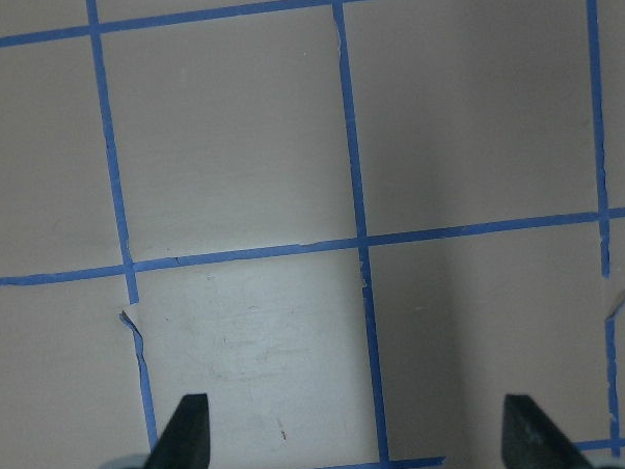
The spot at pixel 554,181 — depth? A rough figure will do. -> 48 cm
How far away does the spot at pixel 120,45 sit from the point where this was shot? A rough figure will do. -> 47 cm
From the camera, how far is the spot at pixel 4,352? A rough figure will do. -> 51 cm
